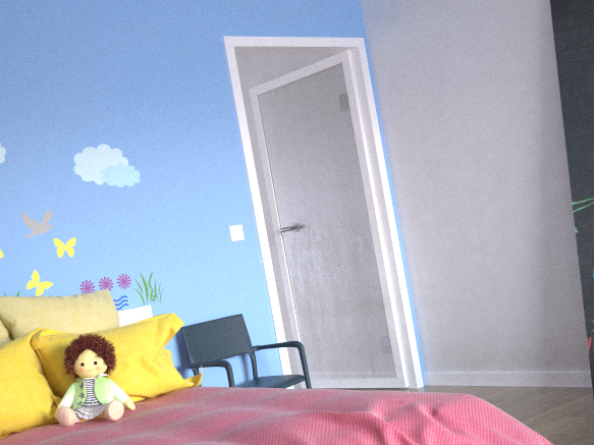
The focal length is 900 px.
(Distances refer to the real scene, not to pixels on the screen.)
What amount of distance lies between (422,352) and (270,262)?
1246mm

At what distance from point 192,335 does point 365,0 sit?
93.4 inches

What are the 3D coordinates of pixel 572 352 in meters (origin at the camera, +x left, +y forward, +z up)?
(-1.41, 4.66, -0.67)

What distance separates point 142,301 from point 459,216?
1.89m

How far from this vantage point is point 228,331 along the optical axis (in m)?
4.54

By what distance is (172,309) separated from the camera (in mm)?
4421

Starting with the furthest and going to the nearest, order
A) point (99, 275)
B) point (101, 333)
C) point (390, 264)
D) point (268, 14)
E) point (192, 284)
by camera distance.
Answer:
point (390, 264) > point (268, 14) > point (192, 284) > point (99, 275) > point (101, 333)

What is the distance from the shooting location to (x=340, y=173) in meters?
5.65

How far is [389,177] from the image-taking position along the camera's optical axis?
5492 millimetres

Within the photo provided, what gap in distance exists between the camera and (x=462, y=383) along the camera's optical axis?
5.23 m

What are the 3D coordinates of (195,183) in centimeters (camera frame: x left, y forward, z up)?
(52, 461, 20)

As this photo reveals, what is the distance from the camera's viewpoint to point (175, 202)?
452 centimetres

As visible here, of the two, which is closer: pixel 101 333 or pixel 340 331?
pixel 101 333

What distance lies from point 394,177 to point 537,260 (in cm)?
108

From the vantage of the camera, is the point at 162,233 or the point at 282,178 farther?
the point at 282,178

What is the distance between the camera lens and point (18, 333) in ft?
11.8

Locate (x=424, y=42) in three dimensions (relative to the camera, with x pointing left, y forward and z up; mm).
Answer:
(-716, 5186, 1013)

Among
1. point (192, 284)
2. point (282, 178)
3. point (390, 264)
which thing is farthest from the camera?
point (282, 178)

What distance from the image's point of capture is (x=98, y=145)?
14.1 feet

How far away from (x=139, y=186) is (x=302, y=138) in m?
1.71

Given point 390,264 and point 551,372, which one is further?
point 390,264

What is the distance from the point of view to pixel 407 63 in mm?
5303

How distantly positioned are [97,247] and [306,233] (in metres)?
1.99
